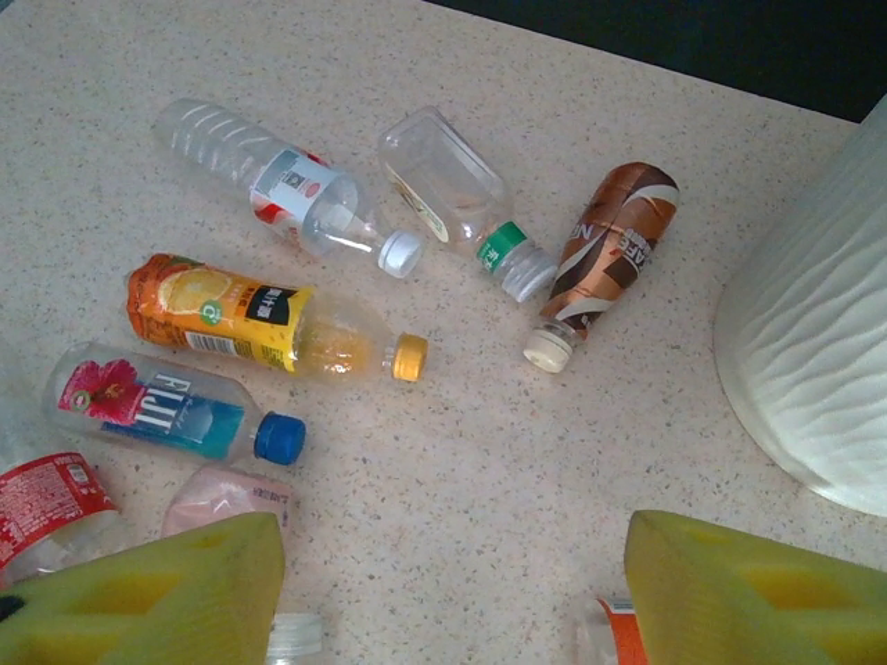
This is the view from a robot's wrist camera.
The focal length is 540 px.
Prompt: Swinging the camera left or right would put the orange-juice bottle at x=251, y=320 farther from the centre of view. Which is it?
Response: right

Prompt: If the orange-juice bottle at x=251, y=320 and the brown-label bottle at x=610, y=258 were swept leftward together in the camera's view, which of the orange-juice bottle at x=251, y=320 or the brown-label bottle at x=610, y=258 would be at the back, liable to be bumped from behind?
Response: the brown-label bottle

Prompt: Which way must the camera pan, left or right, for the brown-label bottle at x=610, y=258 to leave the frame without ever passing the middle?
Response: left

